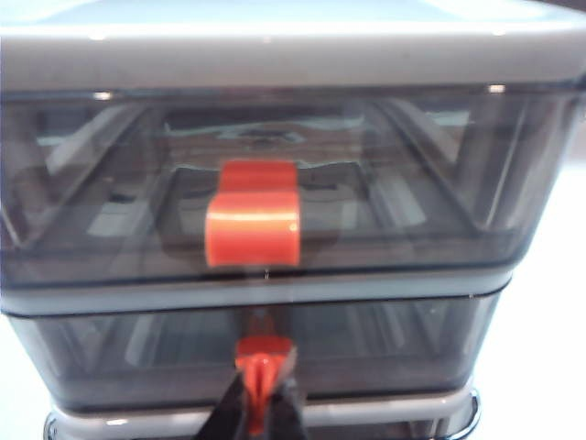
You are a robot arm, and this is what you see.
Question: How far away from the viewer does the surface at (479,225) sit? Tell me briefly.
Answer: Close to 9.0 cm.

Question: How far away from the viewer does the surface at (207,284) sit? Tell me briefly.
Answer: Close to 9.0 cm.

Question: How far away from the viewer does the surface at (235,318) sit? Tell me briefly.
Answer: Close to 9.6 cm.

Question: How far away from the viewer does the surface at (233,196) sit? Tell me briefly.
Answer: Close to 7.8 cm.

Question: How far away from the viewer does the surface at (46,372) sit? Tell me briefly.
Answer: Close to 9.7 cm.

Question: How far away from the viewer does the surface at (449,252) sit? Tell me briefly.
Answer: Close to 9.2 cm.

